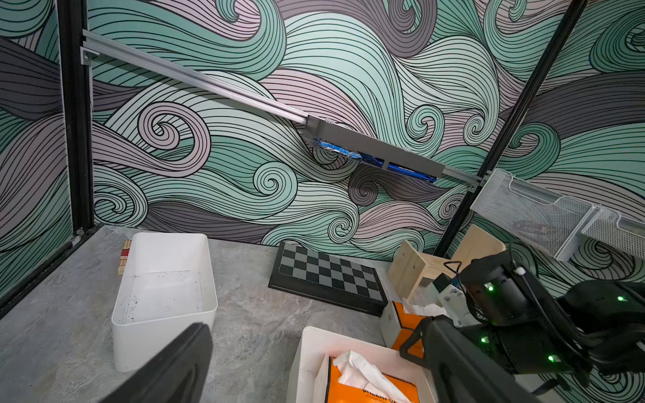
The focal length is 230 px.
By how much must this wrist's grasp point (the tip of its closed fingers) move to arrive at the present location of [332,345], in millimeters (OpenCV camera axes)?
(23, 172, 287)

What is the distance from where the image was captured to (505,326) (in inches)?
10.51

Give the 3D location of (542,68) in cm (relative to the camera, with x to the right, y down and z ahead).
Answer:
(73.9, -42.4, 74.6)

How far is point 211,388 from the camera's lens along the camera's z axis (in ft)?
1.119

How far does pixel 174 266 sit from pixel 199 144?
288 mm

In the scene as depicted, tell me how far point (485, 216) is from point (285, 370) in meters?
0.759

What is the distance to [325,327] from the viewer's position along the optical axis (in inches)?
20.04

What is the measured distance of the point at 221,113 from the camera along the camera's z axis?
571mm

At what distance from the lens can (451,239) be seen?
94.9 centimetres

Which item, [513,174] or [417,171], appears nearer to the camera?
[417,171]

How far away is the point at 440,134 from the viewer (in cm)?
77.6

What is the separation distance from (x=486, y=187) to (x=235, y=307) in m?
0.857

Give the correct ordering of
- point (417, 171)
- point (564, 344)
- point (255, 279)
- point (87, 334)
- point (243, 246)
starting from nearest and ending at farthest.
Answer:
point (564, 344), point (87, 334), point (255, 279), point (417, 171), point (243, 246)

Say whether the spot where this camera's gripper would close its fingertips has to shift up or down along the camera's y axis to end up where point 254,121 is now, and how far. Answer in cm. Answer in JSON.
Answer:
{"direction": "up", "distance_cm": 26.0}

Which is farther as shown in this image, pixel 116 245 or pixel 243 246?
pixel 243 246

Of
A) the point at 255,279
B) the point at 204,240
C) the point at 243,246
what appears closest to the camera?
the point at 204,240

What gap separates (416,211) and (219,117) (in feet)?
2.428

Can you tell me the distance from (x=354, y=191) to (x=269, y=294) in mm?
414

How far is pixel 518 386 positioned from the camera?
2.43 inches

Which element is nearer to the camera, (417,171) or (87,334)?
(87,334)

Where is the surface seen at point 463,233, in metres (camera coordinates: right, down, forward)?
(0.584, 0.106, 0.910)

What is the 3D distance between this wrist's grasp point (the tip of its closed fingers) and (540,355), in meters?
0.307

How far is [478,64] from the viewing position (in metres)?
0.711

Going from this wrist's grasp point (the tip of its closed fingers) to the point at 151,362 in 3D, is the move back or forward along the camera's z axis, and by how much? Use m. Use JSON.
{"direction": "back", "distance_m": 0.023}

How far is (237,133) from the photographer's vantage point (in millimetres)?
602

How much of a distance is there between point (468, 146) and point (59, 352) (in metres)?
1.118

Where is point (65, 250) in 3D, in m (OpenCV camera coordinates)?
(-0.561, 0.092, 0.498)
